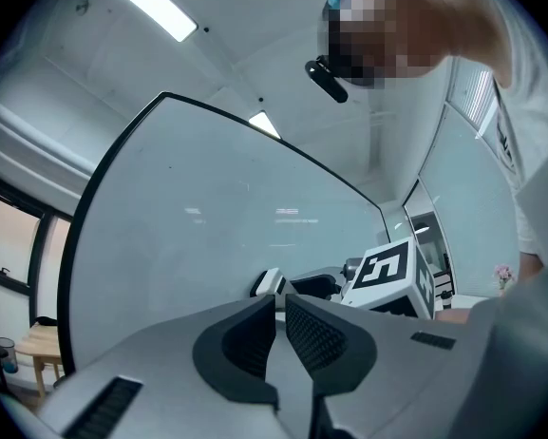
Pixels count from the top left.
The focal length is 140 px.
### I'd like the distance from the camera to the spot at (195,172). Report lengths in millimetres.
227 millimetres

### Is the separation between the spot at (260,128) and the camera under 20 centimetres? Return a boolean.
False

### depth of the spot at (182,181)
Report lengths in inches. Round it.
8 inches

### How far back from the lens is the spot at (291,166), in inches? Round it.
16 inches

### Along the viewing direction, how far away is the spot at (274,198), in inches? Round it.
12 inches

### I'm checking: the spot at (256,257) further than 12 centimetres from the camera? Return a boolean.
True

